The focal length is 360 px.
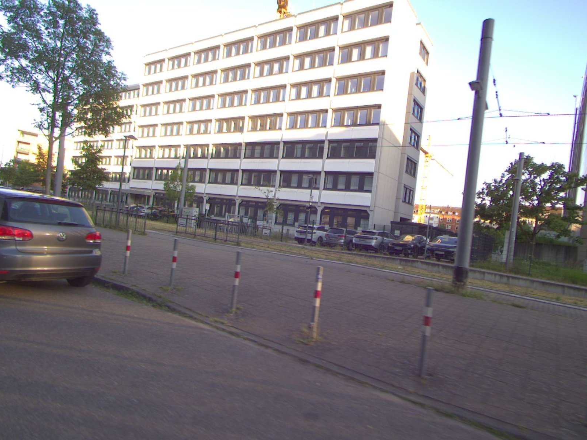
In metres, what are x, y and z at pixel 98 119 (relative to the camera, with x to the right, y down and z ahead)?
(-5.93, -2.95, 11.58)

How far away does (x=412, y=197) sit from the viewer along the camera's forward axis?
42164 millimetres

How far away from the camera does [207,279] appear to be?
7.58 metres

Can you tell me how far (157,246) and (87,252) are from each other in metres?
6.56

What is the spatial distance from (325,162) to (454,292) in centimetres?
3013

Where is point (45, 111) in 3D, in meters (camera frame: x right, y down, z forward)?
(-7.67, -3.23, 11.89)

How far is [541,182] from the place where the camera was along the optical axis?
22446mm

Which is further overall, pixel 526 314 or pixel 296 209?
pixel 296 209

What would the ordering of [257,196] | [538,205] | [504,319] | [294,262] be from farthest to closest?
[257,196]
[538,205]
[294,262]
[504,319]

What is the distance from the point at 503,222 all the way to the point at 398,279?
18.8 meters

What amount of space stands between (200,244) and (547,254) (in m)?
23.3

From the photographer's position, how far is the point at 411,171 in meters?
41.3

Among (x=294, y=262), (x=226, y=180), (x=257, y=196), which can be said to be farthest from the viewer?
(x=226, y=180)

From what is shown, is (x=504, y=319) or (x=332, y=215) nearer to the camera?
(x=504, y=319)

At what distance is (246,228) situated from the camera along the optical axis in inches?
1113

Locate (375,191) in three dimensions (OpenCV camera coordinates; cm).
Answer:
(785, -263, 3403)

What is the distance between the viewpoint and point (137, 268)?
26.7 ft

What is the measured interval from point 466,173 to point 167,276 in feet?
23.3

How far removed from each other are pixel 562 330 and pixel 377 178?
28860mm

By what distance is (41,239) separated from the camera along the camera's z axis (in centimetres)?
543

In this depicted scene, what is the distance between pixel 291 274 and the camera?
8845 mm

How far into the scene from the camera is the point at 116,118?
36.1 feet

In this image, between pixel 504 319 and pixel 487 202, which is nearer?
pixel 504 319
